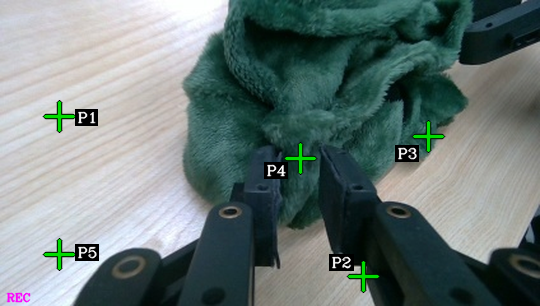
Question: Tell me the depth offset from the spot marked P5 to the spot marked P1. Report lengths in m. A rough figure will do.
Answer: Looks like 0.03 meters.

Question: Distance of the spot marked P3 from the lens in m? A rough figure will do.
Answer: Roughly 0.16 meters from the viewpoint.

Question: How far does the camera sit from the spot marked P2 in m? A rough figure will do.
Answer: The spot marked P2 sits about 0.14 meters away.

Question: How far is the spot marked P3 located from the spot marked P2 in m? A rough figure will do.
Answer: About 0.09 meters, straight-line.

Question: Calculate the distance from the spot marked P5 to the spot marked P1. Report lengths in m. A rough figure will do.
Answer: Around 0.07 meters, point to point.

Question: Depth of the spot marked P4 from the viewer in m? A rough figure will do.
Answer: Depth: 0.09 meters.

